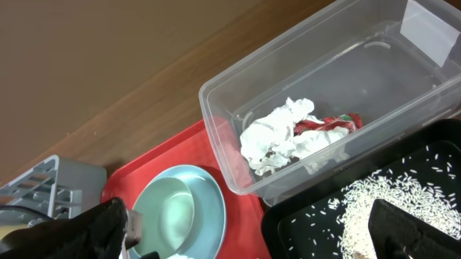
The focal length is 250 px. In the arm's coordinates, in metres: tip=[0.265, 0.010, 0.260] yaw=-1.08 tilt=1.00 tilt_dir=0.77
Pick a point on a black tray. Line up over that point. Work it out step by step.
Black tray: at (452, 138)
Going straight down, the gripper lands at: (333, 246)
Offset right in the image ≈ 0.157 m
Offset up in the image ≈ 0.114 m
Image right, in the arm's axes = (cos(yaw), sin(yaw)) = (cos(-1.08), sin(-1.08)) = (0.471, -0.882)
Image up, in the arm's axes = (-sin(yaw), cos(yaw)) = (0.882, 0.471)
Move = offset right × image right + offset up × image up = 0.157 × (0.471, -0.882) + 0.114 × (0.882, 0.471) = (0.174, -0.085) m
Goal = tip + move = (0.265, 0.010) + (0.174, -0.085) = (0.439, -0.075) m
Distance to move = √(0.174² + (-0.085)²) = 0.194 m
Already lined up (within 0.02 m)? 0.194 ≥ 0.02, so no
